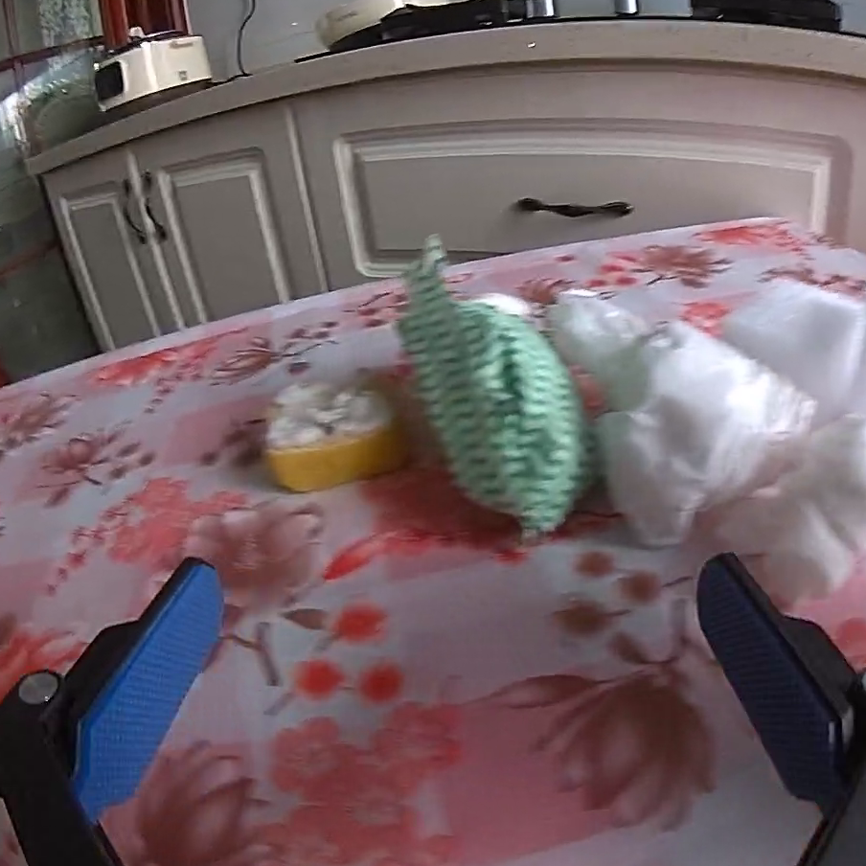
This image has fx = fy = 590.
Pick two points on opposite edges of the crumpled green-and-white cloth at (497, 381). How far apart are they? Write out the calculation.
Physical span ≈ 5.9 cm
Edges: (423, 415), (558, 355)
Span in pixels = √((558 - 423)² + (415 - 355)²) = 148 px
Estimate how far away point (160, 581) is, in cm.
22.3
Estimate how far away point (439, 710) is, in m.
0.167
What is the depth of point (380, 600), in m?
0.207
